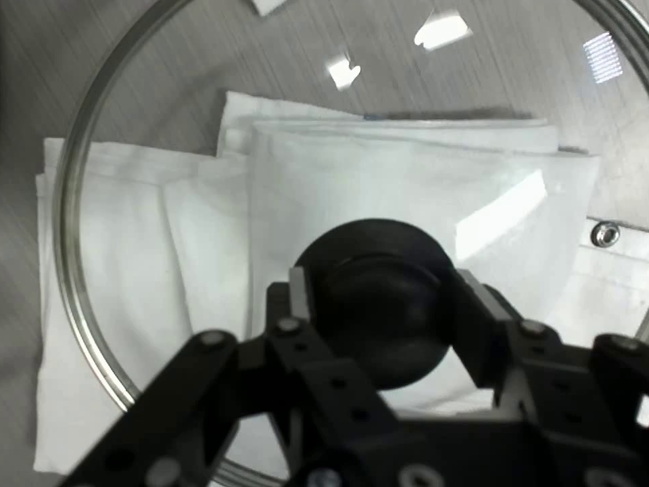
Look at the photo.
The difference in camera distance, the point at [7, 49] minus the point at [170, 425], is 14.9 centimeters.
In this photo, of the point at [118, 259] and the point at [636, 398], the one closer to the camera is the point at [636, 398].
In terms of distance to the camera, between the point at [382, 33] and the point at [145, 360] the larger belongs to the point at [145, 360].
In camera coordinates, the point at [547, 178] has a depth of 25.0 centimeters.
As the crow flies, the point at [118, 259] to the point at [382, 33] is 18.0 centimeters.
